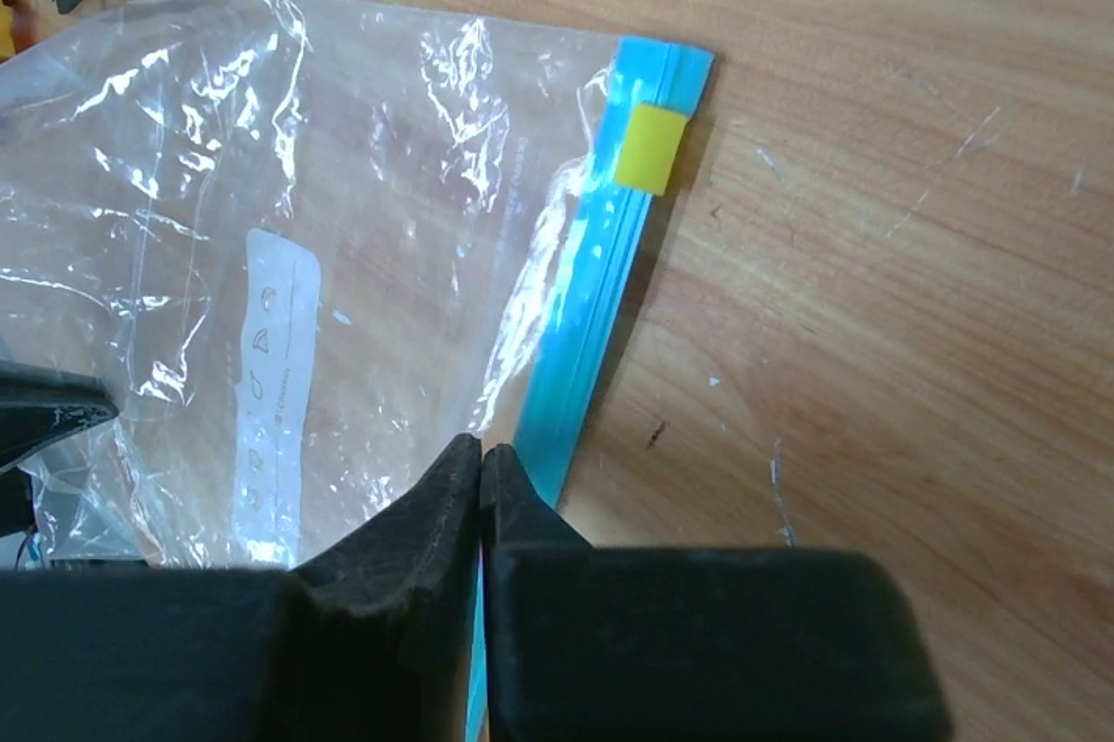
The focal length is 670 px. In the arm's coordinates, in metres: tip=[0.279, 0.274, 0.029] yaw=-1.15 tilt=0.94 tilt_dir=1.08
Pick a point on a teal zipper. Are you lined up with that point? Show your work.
Teal zipper: at (660, 71)
Where the gripper would land, going straight down: (519, 439)
Offset right in the image ≈ 0.037 m
Offset up in the image ≈ 0.075 m
Image right, in the arm's axes = (cos(yaw), sin(yaw)) = (cos(-1.15), sin(-1.15)) = (0.408, -0.913)
Image up, in the arm's axes = (-sin(yaw), cos(yaw)) = (0.913, 0.408)
Move = offset right × image right + offset up × image up = 0.037 × (0.408, -0.913) + 0.075 × (0.913, 0.408) = (0.084, -0.003) m
New position = tip + move = (0.279, 0.274) + (0.084, -0.003) = (0.363, 0.271) m
Length of the move = √(0.084² + (-0.003)²) = 0.084 m
Lined up (within 0.02 m)? 0.084 ≥ 0.02, so no
